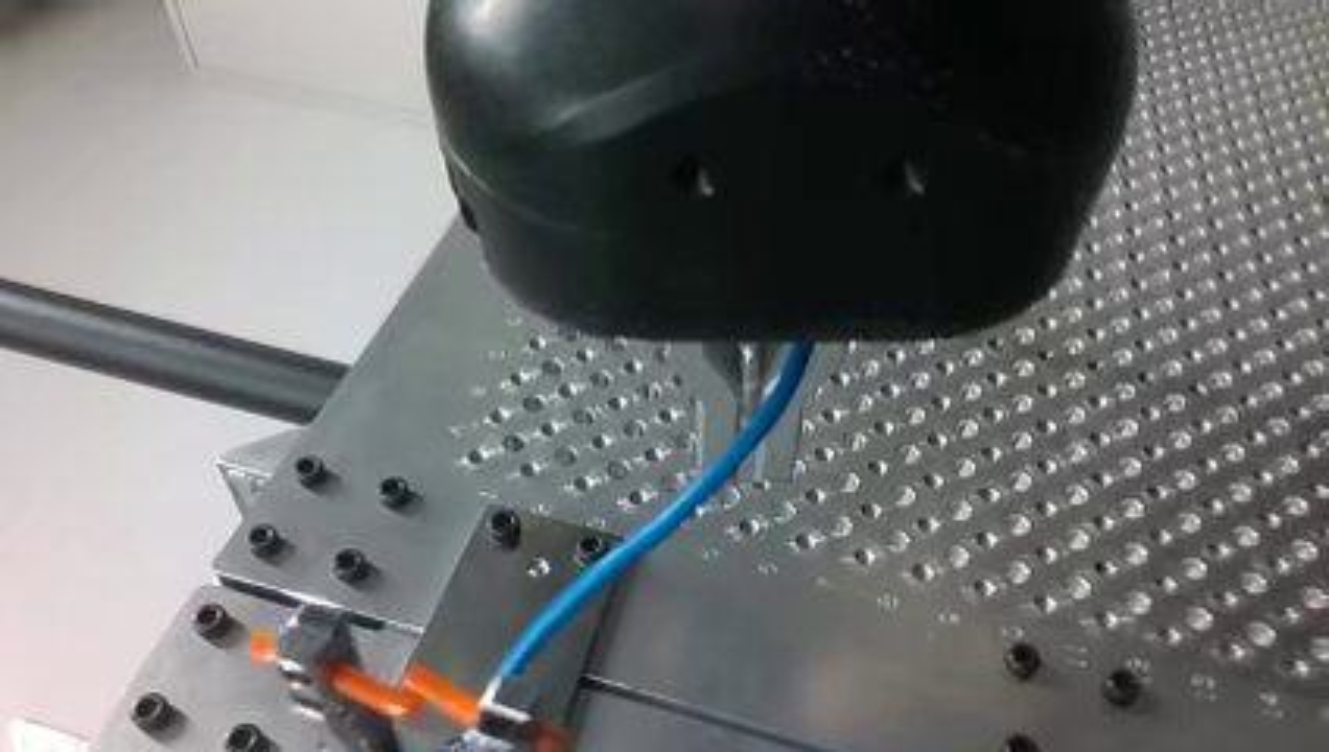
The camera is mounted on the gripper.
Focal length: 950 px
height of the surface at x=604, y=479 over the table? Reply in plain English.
Relative to the table, the height of the surface at x=604, y=479 is 0.0 centimetres.
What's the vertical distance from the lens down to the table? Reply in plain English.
The camera is 27.2 centimetres above the table.
